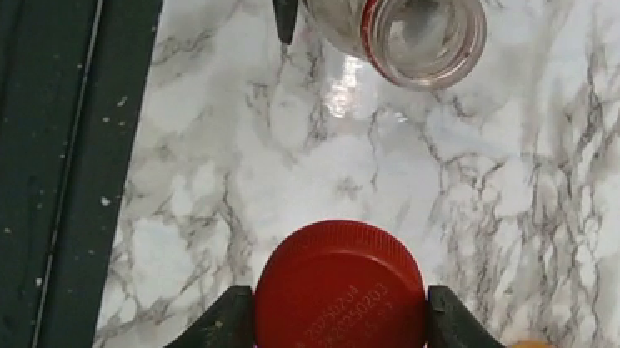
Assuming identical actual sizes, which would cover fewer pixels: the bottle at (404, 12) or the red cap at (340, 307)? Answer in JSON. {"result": "the bottle"}
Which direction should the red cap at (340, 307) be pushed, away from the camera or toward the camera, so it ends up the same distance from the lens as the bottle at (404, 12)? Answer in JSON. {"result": "away from the camera"}
